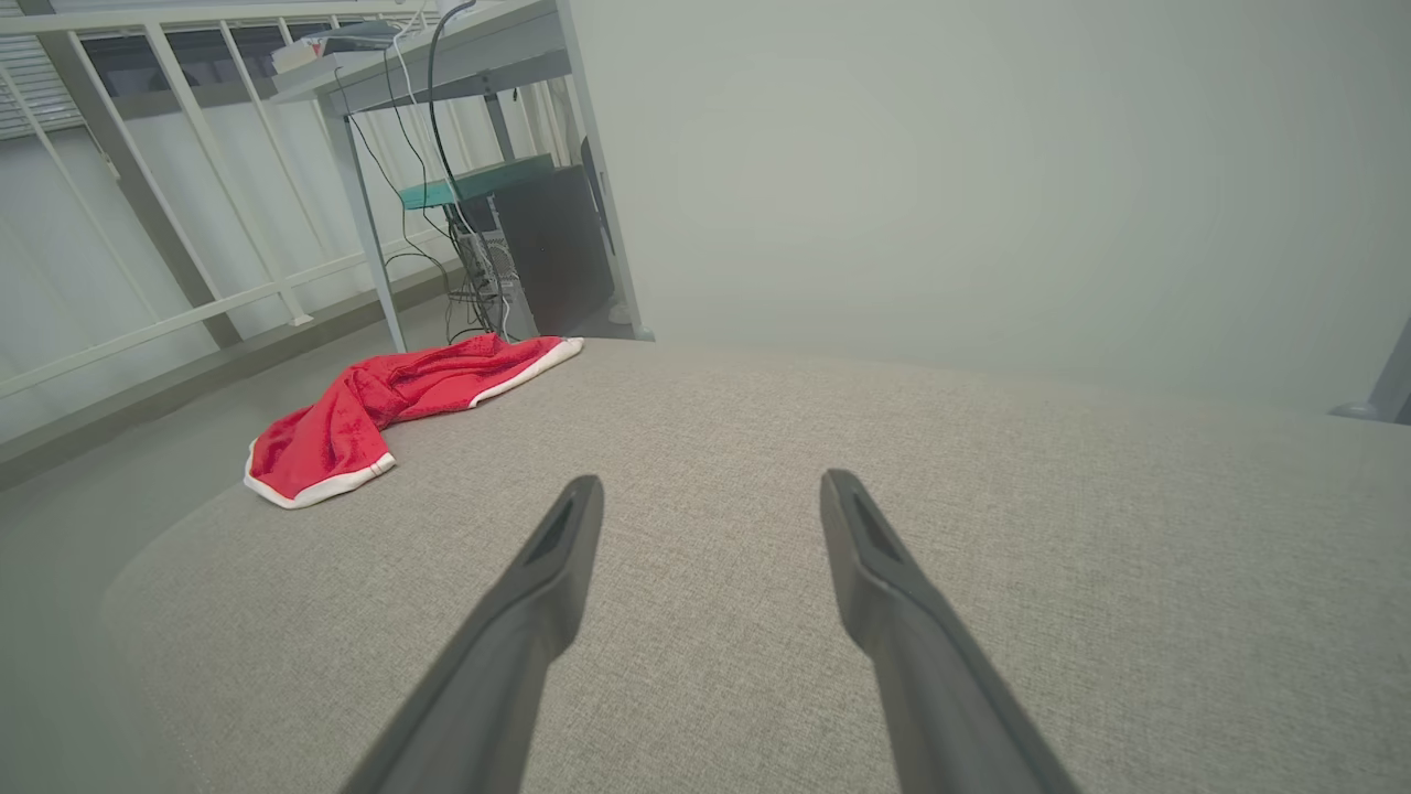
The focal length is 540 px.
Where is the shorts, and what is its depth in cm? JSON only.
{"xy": [387, 414], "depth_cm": 49.4}
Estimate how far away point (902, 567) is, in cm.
8.1
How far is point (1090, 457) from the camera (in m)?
0.31
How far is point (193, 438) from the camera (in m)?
1.63
